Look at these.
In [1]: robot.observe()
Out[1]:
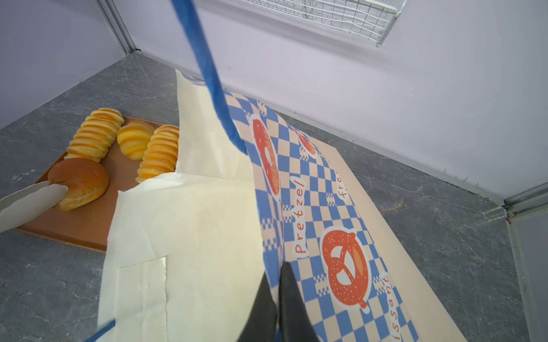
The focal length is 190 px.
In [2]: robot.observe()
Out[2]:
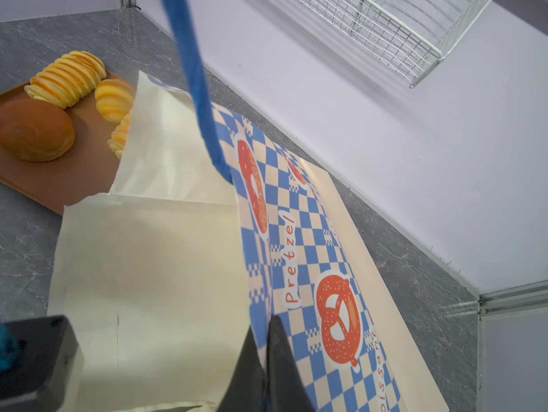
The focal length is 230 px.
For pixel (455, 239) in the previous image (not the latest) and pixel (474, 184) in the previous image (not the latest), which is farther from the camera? Pixel (474, 184) in the previous image (not the latest).
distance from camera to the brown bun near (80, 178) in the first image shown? 13.5 inches.
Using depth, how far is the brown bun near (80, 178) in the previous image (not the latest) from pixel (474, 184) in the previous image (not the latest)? 33.6 inches.
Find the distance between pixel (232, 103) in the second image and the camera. 21.8 inches.
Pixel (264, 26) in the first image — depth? 17.0 inches.
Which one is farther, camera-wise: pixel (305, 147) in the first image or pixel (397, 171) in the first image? Pixel (397, 171) in the first image.
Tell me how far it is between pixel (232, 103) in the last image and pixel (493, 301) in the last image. 28.7 inches.
